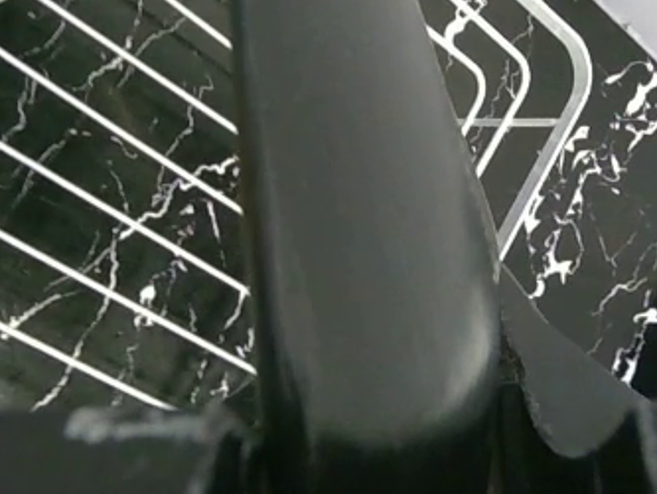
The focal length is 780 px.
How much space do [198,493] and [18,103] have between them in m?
0.346

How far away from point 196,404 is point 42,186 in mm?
122

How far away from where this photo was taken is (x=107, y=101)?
0.362 m

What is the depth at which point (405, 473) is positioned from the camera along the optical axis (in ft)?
0.223

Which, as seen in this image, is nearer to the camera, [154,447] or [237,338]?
[154,447]

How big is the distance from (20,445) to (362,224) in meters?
0.039

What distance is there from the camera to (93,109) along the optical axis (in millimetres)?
360

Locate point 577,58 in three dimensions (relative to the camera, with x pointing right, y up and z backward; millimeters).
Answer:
(152, 115, -451)

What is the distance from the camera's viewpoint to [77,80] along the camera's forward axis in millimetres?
357

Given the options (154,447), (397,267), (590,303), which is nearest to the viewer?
(154,447)

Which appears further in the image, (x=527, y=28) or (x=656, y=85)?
(x=656, y=85)

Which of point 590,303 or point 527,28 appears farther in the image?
point 590,303

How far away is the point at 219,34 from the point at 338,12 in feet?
1.033

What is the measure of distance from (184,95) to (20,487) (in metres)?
0.352

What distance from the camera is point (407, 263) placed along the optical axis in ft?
0.235

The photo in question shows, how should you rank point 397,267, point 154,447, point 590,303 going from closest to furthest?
point 154,447 → point 397,267 → point 590,303

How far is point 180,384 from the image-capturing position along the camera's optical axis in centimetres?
38.4

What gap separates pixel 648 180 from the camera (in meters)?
0.478

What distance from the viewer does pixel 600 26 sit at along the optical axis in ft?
1.500

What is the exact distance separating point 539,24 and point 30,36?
273 mm

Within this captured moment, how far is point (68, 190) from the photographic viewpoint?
360mm

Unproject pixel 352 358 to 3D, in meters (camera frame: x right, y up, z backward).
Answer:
(0.002, -0.009, -0.068)

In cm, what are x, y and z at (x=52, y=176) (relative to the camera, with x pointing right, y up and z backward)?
(-11.9, 3.2, -35.7)
